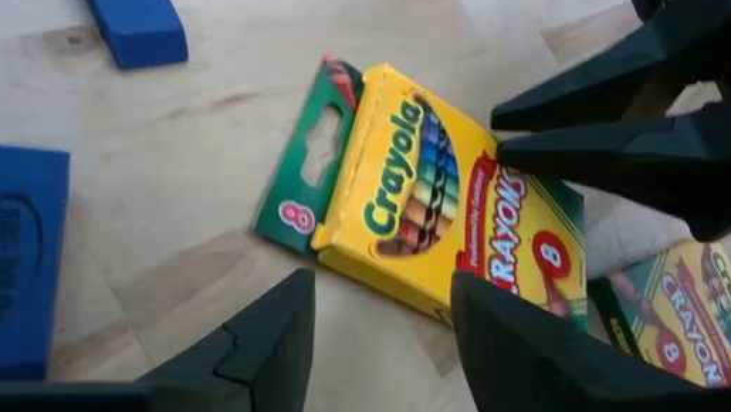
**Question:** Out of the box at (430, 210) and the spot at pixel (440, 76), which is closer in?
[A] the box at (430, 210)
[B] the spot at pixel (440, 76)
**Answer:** [A] the box at (430, 210)

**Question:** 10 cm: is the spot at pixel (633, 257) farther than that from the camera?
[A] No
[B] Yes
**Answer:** [B] Yes

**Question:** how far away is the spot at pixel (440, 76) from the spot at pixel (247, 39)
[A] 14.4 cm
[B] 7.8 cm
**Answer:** [B] 7.8 cm

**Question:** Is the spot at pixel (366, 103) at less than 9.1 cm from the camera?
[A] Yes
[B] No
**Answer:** [B] No

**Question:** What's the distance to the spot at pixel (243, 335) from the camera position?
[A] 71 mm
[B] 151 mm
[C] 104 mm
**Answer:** [A] 71 mm

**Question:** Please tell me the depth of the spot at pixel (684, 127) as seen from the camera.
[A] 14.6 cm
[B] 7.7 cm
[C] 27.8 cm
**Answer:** [A] 14.6 cm

